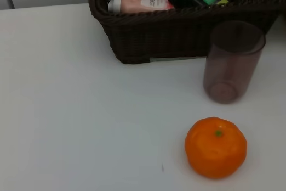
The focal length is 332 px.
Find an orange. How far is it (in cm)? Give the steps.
Location: (216, 147)
Opposite edges: (192, 125), (236, 169)
Apparent size = √((236 − 192)² + (169 − 125)²) = 62 px
True size ≈ 7.5 cm
Distance from the camera = focal length × true size / apparent size = 332 × 7.5 / 62 = 40.2 cm
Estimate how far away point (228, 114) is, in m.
0.486
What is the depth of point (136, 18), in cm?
46.6
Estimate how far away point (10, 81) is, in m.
0.530
